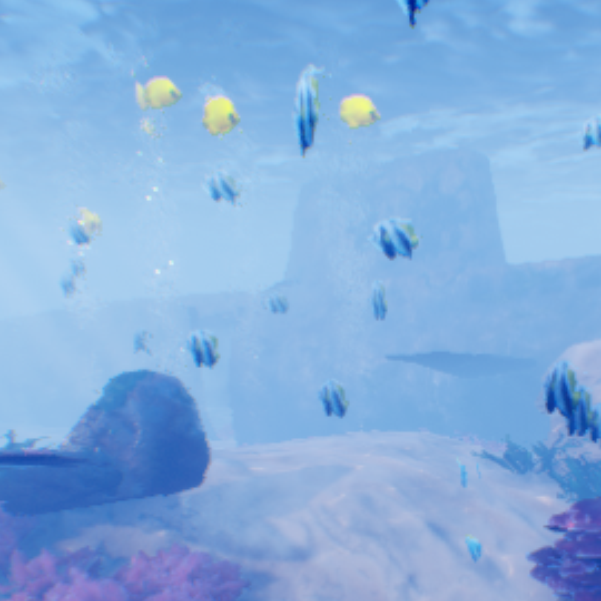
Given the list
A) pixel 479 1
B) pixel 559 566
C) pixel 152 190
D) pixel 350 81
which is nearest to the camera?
pixel 559 566

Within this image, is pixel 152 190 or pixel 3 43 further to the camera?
pixel 152 190

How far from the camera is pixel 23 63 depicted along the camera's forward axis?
25.2 meters

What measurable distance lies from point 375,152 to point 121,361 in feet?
51.9

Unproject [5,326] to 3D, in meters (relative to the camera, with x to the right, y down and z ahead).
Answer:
(-14.89, 1.85, 41.29)

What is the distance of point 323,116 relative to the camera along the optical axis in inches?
1214

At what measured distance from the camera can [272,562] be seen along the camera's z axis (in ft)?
34.9

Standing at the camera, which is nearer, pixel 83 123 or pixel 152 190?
pixel 83 123

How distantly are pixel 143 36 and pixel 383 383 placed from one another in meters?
12.7

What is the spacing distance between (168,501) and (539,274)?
54.2ft

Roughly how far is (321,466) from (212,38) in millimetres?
14135

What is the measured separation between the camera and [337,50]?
23.2m

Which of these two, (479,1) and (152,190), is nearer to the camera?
(479,1)

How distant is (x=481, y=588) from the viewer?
10141 millimetres

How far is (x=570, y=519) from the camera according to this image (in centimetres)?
736

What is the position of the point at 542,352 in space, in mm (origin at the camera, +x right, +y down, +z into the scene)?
(7942, 1699, 22550)

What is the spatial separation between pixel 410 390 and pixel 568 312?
243 inches

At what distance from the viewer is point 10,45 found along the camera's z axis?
23722 mm

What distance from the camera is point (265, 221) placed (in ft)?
215

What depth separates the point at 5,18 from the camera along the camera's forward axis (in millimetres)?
21763

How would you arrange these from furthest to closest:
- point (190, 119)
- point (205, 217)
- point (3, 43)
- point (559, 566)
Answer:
point (205, 217)
point (190, 119)
point (3, 43)
point (559, 566)

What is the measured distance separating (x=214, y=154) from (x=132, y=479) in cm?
2894

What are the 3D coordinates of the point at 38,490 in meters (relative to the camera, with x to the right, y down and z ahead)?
(-3.65, 2.80, 10.74)
